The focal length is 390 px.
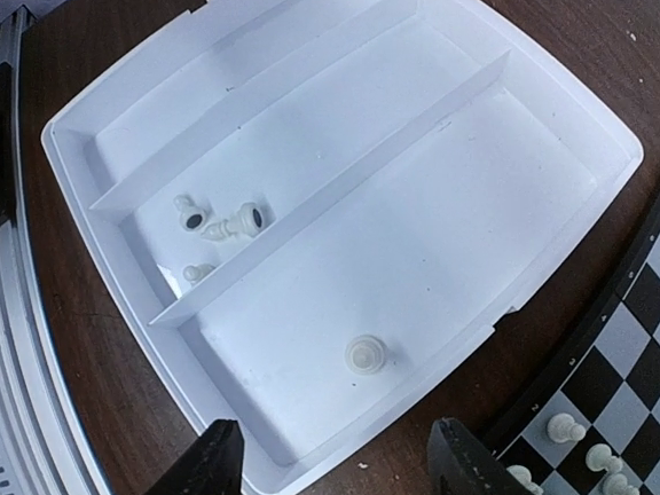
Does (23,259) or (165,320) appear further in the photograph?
(23,259)

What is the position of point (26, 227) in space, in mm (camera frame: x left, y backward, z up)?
(234, -237, 13)

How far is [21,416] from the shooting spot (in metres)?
0.200

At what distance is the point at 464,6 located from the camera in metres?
0.206

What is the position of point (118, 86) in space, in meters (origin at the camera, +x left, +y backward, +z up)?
(0.146, -0.225, 0.110)

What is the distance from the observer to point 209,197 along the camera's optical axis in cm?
22.4

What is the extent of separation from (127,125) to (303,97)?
0.128 meters

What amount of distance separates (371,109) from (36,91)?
0.312m

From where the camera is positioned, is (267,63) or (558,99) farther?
(267,63)

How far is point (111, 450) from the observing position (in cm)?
19.4

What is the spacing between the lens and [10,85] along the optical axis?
0.277m

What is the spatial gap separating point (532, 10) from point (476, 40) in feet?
0.310

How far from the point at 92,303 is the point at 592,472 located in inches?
12.47

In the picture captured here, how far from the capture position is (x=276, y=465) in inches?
7.25

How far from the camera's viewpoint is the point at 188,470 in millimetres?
68

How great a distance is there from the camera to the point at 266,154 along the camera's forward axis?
0.748 feet

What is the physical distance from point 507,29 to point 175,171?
0.225 metres

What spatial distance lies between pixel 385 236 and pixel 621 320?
147 millimetres

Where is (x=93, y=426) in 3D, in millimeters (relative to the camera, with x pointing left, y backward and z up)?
(150, -199, -116)

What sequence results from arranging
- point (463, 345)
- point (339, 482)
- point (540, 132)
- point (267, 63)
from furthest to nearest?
point (267, 63)
point (540, 132)
point (339, 482)
point (463, 345)

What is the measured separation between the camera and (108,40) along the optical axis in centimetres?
27.6

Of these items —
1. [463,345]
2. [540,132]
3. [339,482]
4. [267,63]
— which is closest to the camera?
[463,345]

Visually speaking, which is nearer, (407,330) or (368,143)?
(407,330)
